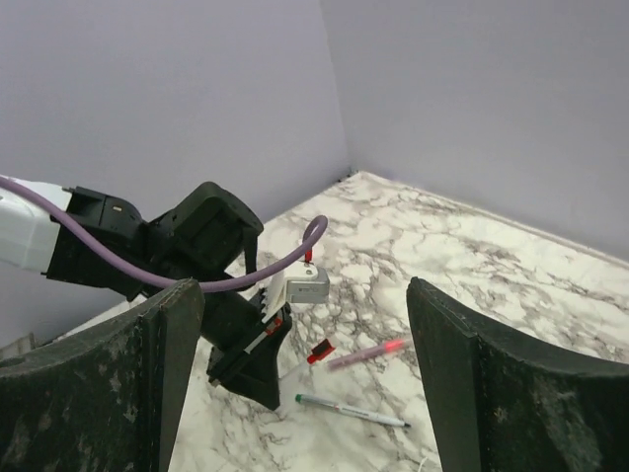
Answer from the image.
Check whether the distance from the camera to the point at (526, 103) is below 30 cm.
No.
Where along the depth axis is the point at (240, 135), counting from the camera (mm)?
Depth: 767 mm.
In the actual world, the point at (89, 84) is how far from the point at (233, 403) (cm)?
Roughly 51.2 cm in a straight line.
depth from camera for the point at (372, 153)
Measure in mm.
It's roughly 883 mm from the lens.
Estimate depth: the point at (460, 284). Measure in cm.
Roughly 56.2 cm.
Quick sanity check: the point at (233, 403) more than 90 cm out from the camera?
No.
